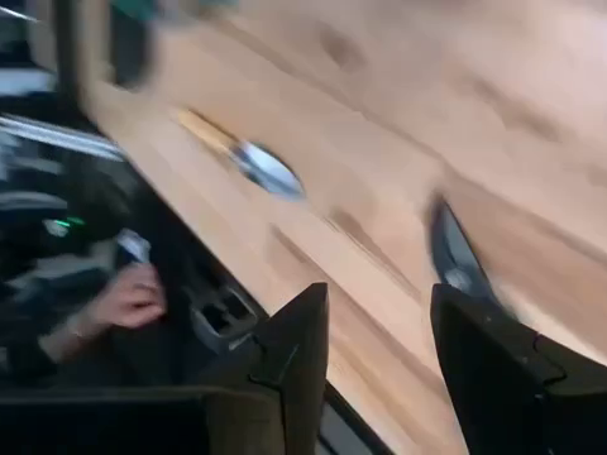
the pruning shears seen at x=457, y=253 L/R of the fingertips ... right
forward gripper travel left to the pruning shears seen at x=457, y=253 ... 5 inches
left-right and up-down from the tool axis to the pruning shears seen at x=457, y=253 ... right: 2 inches and down: 2 inches
